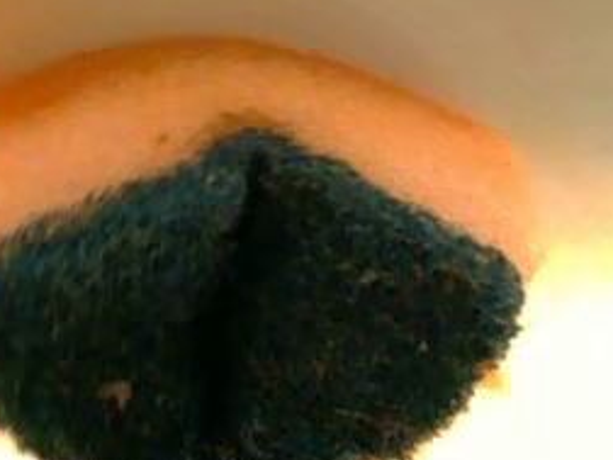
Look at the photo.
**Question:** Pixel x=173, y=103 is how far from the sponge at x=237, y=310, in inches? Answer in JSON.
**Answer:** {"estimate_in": 0.8}

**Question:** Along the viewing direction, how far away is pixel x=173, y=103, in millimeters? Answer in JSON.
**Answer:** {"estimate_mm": 76}

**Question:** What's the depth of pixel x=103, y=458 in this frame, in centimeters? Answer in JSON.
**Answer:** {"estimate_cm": 7.0}

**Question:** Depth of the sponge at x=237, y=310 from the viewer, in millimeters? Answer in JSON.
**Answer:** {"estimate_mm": 72}

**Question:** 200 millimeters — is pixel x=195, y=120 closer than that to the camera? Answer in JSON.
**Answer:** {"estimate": true}

